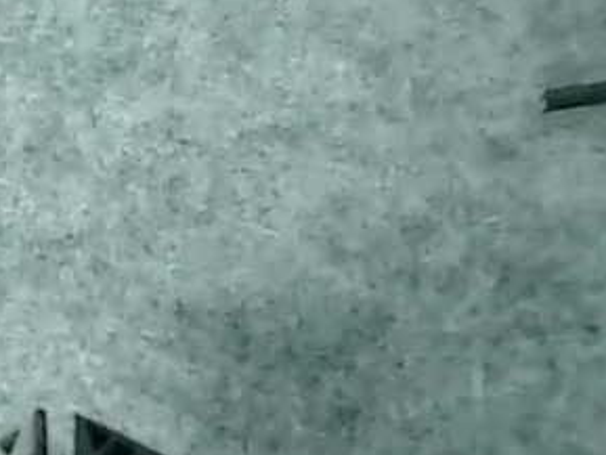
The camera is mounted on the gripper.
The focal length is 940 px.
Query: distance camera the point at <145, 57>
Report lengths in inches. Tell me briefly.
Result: The distance from the camera to the point at <145, 57> is 7.1 inches.
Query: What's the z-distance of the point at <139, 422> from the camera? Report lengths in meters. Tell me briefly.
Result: The point at <139, 422> sits 0.168 meters from the camera.
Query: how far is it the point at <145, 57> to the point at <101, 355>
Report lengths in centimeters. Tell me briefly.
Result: The distance from the point at <145, 57> to the point at <101, 355> is 5.8 centimeters.
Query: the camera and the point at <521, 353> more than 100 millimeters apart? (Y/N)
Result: Y.
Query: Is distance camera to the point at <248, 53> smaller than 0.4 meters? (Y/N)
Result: Y.
